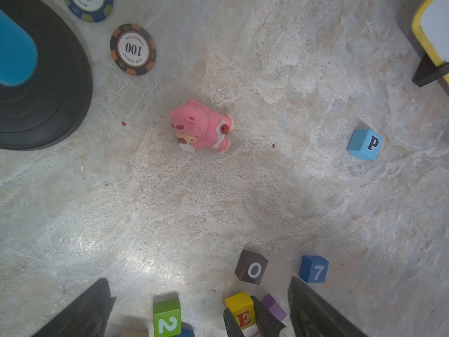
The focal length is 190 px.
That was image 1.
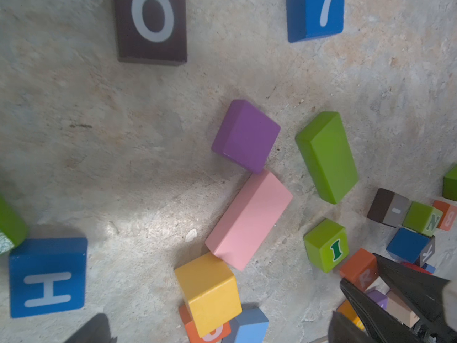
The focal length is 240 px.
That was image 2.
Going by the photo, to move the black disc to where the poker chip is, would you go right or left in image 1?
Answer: right
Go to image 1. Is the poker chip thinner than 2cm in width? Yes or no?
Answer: No.
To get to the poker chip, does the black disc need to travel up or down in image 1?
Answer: up
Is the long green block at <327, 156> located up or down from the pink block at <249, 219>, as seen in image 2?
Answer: up
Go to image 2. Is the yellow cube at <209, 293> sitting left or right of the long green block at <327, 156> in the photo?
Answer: left
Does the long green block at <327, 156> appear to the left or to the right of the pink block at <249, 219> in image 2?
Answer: right
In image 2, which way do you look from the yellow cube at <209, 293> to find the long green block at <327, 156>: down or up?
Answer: up
